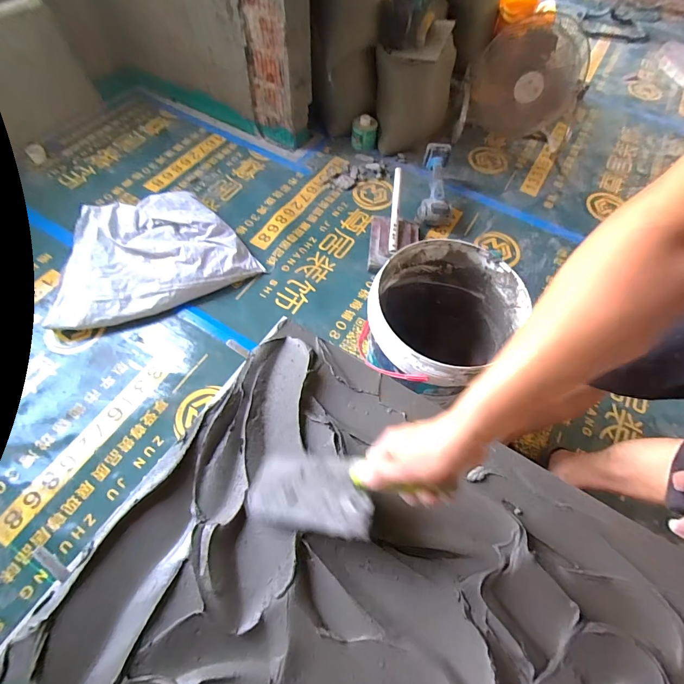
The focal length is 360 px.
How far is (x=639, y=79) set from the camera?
180.6cm

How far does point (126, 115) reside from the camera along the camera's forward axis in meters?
1.412

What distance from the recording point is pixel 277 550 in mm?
481

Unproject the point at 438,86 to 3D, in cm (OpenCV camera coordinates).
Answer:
(35.6, -94.6, 132.9)

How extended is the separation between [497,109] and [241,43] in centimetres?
96.4

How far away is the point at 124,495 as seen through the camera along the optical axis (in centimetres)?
83.4

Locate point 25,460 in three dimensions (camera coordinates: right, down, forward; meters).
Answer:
(-0.752, 0.282, 0.854)

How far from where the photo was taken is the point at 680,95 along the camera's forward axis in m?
1.762

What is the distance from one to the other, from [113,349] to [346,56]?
3.984 feet

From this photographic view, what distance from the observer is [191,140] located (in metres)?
1.395

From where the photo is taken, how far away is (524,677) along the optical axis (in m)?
0.433

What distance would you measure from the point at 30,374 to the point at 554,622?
1259 millimetres

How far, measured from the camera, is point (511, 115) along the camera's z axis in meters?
1.408

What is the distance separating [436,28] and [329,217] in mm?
769

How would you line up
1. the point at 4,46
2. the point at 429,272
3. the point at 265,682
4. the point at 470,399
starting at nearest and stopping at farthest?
the point at 470,399, the point at 265,682, the point at 429,272, the point at 4,46

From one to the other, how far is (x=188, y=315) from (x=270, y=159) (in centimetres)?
72.8

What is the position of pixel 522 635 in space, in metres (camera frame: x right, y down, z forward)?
(0.221, 0.360, 0.440)

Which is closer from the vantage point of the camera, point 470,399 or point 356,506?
point 470,399

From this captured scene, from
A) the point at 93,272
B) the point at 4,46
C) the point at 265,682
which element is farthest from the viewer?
the point at 4,46

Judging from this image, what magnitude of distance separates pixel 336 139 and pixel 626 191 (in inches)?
45.49

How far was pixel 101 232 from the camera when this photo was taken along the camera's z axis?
3.357 ft

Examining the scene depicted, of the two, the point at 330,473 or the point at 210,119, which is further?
the point at 210,119

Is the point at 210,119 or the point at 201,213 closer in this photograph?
the point at 201,213
